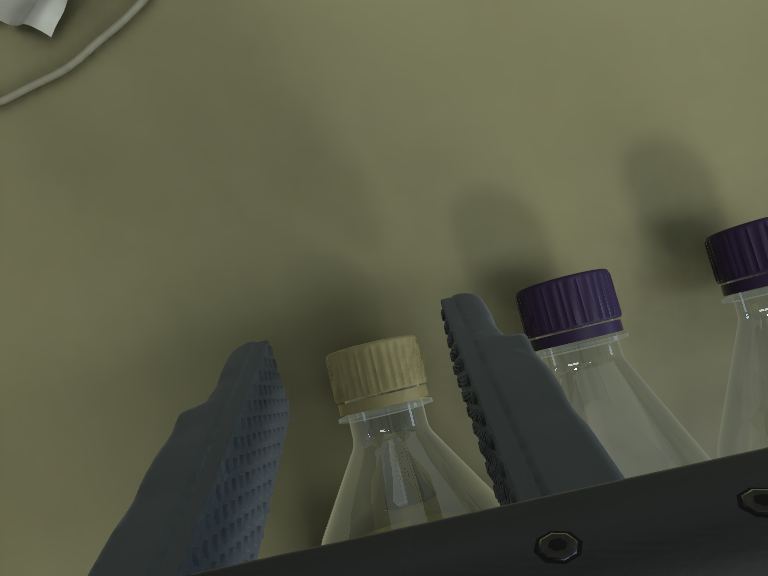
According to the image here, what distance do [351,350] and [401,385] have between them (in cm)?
1.9

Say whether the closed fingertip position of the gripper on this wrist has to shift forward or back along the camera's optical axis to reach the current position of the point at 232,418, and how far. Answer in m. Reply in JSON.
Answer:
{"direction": "back", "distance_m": 0.047}

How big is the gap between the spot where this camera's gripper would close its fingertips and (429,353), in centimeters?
6.5

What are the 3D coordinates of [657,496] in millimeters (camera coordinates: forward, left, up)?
(68, -29, -22)

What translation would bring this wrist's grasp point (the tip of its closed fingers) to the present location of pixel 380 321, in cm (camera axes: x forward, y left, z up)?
(6.3, -0.4, 0.7)

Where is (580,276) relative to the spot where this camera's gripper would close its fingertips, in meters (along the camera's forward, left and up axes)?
(0.013, -0.066, 0.023)

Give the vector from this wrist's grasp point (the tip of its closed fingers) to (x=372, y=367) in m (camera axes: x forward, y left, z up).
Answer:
(0.015, -0.002, -0.005)

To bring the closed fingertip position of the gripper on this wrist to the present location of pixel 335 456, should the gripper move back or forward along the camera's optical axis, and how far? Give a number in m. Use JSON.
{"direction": "forward", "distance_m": 0.057}

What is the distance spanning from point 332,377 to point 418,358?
2.8 centimetres

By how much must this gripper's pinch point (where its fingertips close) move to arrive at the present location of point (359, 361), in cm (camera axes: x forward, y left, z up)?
(1.6, 0.2, -0.3)

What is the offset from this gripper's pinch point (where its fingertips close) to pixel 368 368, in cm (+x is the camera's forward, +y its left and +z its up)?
(1.5, -0.1, -0.5)

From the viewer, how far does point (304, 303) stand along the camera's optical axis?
0.25 m

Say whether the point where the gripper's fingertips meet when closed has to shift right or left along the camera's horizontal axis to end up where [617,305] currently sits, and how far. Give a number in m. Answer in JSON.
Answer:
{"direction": "right", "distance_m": 0.079}

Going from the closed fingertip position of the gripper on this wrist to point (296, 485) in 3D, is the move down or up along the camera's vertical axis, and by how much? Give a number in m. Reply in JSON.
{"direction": "down", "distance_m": 0.054}

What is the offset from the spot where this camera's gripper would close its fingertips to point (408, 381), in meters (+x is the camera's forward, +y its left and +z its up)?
(0.017, -0.013, -0.009)

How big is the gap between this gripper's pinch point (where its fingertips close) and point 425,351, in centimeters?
6.4

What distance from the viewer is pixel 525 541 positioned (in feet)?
0.22

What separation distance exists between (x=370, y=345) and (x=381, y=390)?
1.4 centimetres

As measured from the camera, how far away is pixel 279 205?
0.841 ft

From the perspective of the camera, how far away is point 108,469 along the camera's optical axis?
24.7 centimetres
